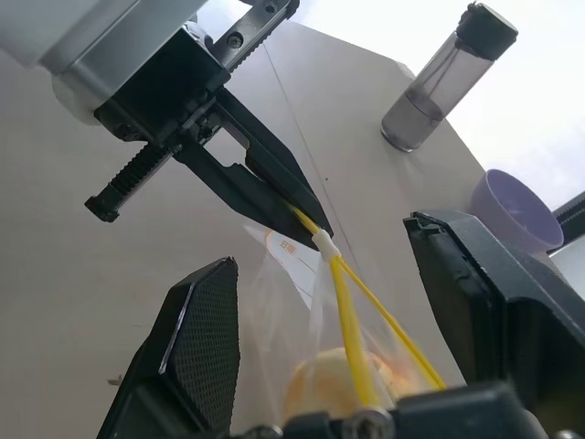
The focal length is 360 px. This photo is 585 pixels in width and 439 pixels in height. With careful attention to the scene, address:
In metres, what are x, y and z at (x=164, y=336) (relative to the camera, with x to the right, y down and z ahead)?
(-0.024, 0.023, 0.069)

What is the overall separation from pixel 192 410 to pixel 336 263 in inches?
3.34

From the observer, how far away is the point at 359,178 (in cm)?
43.5

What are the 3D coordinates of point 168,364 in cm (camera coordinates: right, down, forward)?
(-2.1, 2.6, 6.3)

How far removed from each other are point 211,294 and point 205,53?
0.272ft

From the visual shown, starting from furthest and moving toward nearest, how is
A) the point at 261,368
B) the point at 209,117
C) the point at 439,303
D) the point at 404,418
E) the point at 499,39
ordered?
1. the point at 499,39
2. the point at 261,368
3. the point at 209,117
4. the point at 439,303
5. the point at 404,418

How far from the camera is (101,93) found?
0.095 metres

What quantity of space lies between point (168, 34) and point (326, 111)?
1.387 feet

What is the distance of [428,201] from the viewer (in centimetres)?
46.9

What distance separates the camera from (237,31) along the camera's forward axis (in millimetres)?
136

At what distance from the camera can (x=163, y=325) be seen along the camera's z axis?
7.2 cm

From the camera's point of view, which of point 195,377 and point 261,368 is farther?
point 261,368

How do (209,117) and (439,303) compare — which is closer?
(439,303)

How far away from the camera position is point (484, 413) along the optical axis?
0.048 m

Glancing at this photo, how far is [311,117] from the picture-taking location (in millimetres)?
472

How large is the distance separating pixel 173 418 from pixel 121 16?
8.9 cm

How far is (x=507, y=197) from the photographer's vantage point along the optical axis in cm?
49.9

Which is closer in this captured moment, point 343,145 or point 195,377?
point 195,377

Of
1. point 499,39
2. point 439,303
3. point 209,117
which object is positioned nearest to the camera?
point 439,303

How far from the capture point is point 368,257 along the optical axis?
0.351 metres

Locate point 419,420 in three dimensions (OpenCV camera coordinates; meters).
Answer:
(0.018, 0.028, 0.049)

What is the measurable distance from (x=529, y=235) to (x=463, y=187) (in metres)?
0.139
